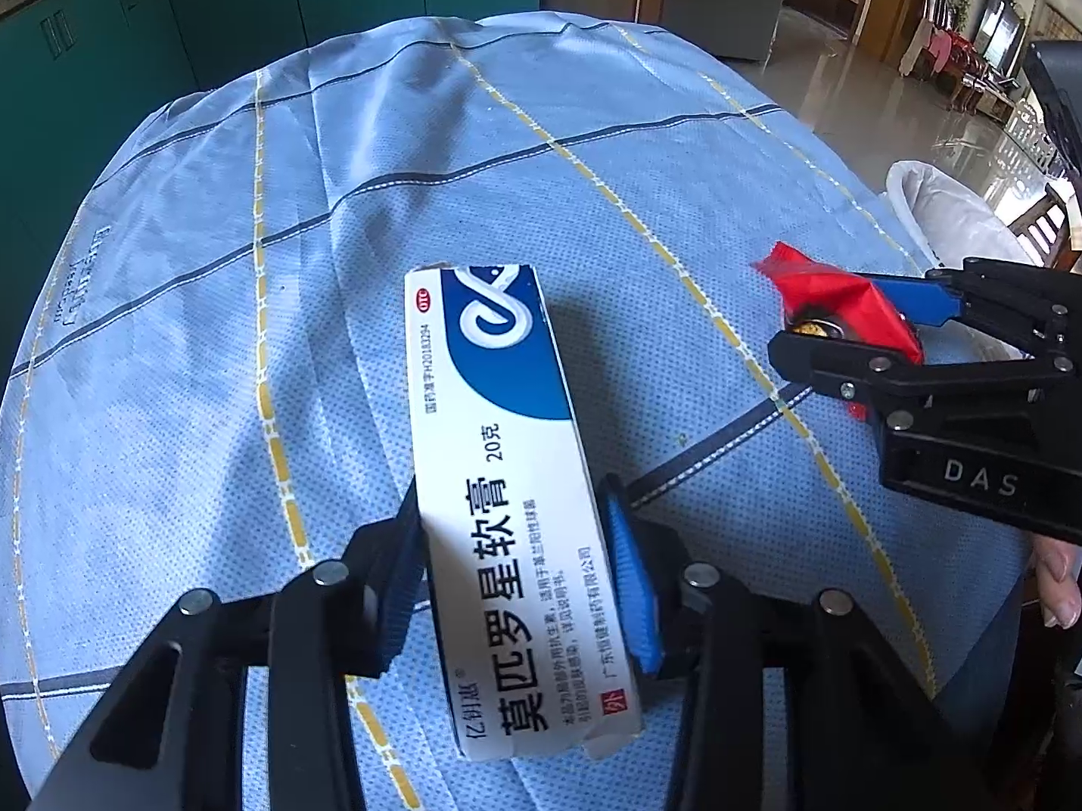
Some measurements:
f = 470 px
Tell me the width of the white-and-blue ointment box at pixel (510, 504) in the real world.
Approx. 4.0 centimetres
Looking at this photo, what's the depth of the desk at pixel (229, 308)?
Approx. 16.6 centimetres
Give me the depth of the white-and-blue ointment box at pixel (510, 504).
Approx. 10.3 centimetres
